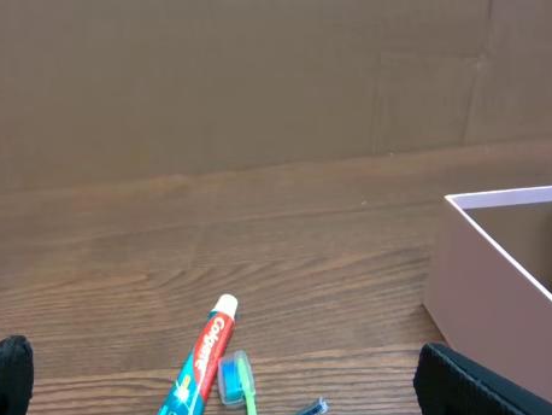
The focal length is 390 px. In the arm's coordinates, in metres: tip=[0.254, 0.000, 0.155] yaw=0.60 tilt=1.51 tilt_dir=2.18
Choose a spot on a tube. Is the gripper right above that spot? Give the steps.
Tube: pixel (185, 404)
Spot straight below the gripper: below the image
Gap right in the image ~ -0.041 m
Gap up in the image ~ 0.094 m
Image right, in the arm's axes = (cos(yaw), sin(yaw)) = (cos(0.60), sin(0.60)) = (0.825, 0.565)
Image up, in the arm's axes = (-sin(yaw), cos(yaw)) = (-0.565, 0.825)
Move = gap right * image right + gap up * image up = -0.041 * (0.825, 0.565) + 0.094 * (-0.565, 0.825) = (-0.087, 0.054) m
New position = tip + move = (0.254, 0.000) + (-0.087, 0.054) = (0.167, 0.054) m
Length of the move = sqrt((-0.087)**2 + 0.054**2) = 0.102 m
Lined up (within 0.02 m)? 0.102 >= 0.02, so no
